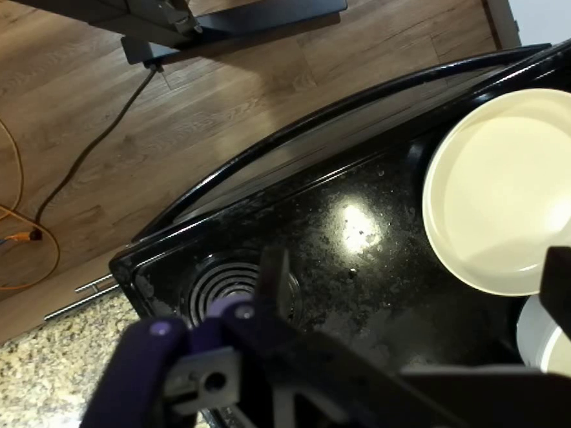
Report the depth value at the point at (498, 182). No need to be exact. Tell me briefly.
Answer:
Around 66 cm.
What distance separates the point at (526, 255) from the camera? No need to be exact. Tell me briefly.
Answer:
Depth: 67 cm.
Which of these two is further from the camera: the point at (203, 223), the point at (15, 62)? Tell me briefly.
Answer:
The point at (15, 62) is deeper.
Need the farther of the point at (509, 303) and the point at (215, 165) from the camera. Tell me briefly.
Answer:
Probably the point at (215, 165).
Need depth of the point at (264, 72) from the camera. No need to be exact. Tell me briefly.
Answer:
It's about 146 cm away.
